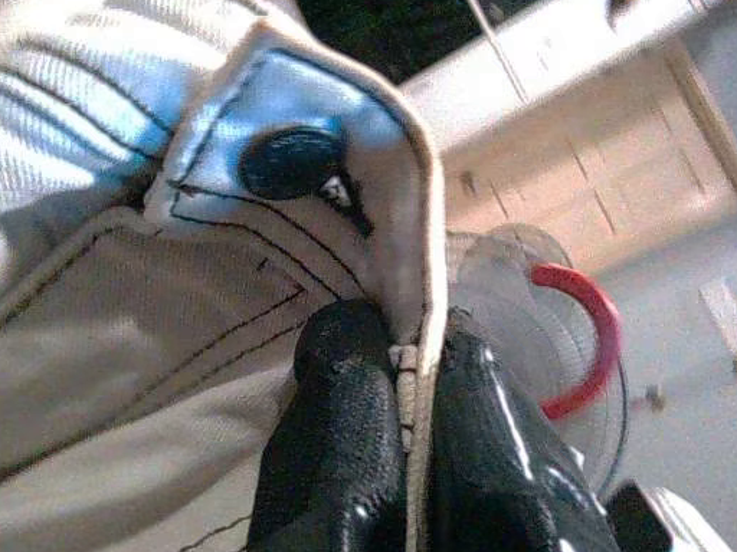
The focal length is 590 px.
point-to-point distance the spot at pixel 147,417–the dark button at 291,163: 53mm
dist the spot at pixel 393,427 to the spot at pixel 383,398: 3mm
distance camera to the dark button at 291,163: 86mm
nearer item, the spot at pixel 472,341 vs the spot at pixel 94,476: the spot at pixel 472,341
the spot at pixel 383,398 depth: 67mm
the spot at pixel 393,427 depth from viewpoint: 66mm
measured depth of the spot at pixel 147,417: 101mm
